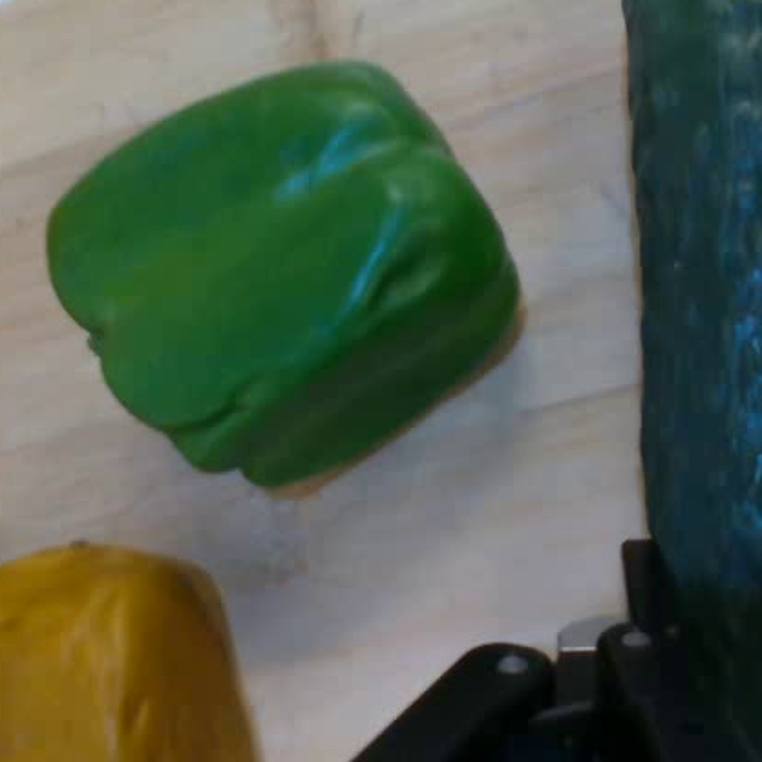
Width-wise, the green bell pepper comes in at 7.6 cm.
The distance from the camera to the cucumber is 15.9 cm.
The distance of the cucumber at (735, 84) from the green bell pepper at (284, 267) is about 8.8 cm.
